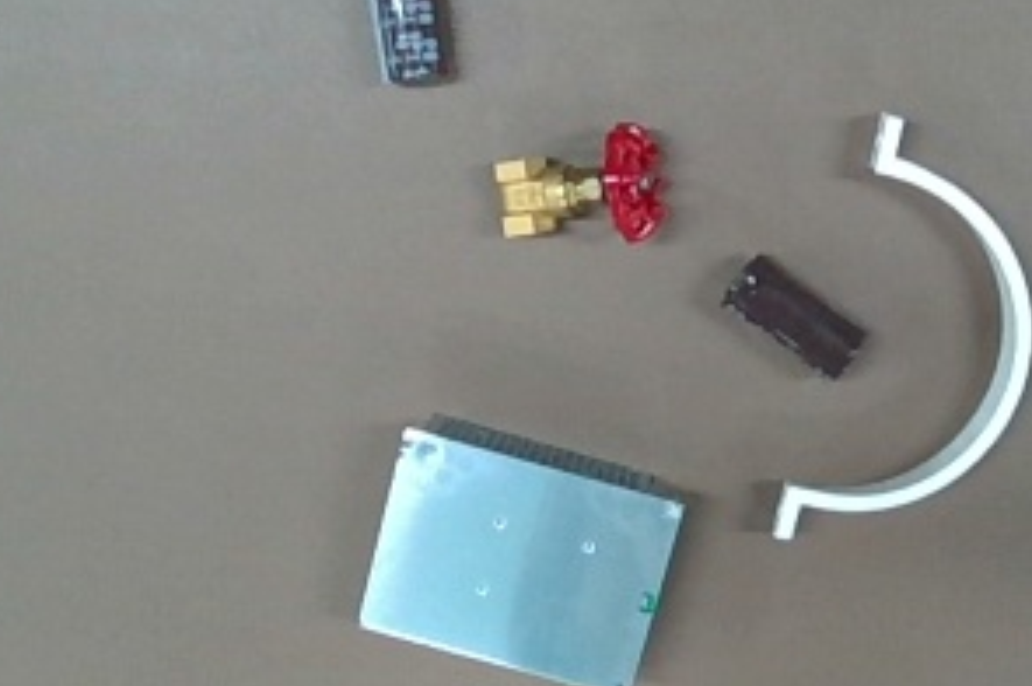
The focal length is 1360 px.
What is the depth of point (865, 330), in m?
0.63
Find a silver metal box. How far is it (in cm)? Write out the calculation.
Pixel: (522, 558)
Edge pixels: (387, 517), (657, 591)
Size in pixels = √((657 − 387)² + (591 − 517)²) = 280 px
Actual size ≈ 12.7 cm
Distance from the camera = focal length × actual size / size in pixels = 1360 × 12.7 / 280 = 61.7 cm
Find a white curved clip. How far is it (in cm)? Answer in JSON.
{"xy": [841, 498], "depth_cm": 62.0}
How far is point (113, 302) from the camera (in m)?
0.64
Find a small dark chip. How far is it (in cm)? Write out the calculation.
Pixel: (771, 295)
Edge pixels: (740, 276), (851, 356)
Size in pixels = √((851 − 740)² + (356 − 276)²) = 137 px
Actual size ≈ 6.1 cm
Distance from the camera = focal length × actual size / size in pixels = 1360 × 6.1 / 137 = 60.6 cm
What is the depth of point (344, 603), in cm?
66.0
